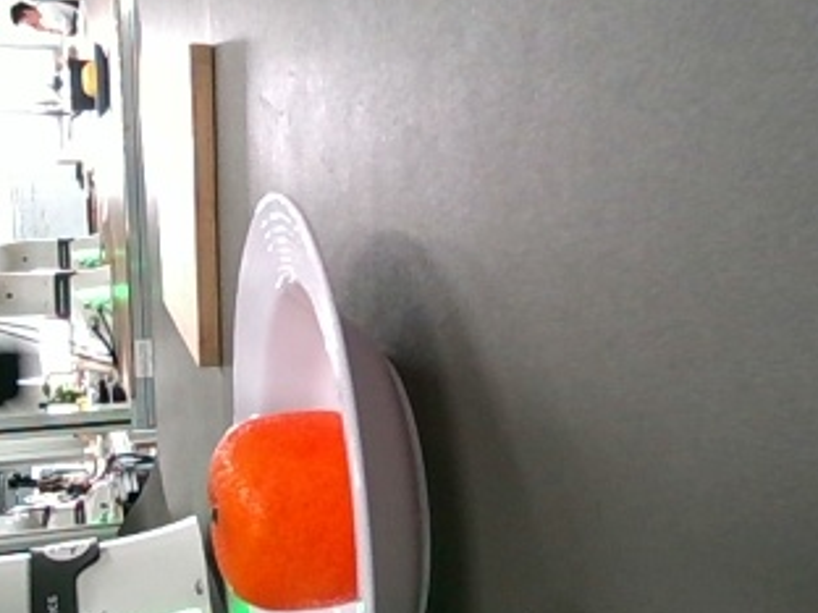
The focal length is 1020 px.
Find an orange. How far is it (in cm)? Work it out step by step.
Location: (281, 504)
Edge pixels: (272, 416), (293, 608)
Size in pixels = √((293 − 272)² + (608 − 416)²) = 193 px
Real size ≈ 6.1 cm
Distance from the camera = focal length × real size / size in pixels = 1020 × 6.1 / 193 = 32.2 cm
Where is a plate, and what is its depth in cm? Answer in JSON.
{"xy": [294, 331], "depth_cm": 38.5}
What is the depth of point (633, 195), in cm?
19.2
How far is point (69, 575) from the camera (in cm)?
81.6
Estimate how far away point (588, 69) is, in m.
0.205
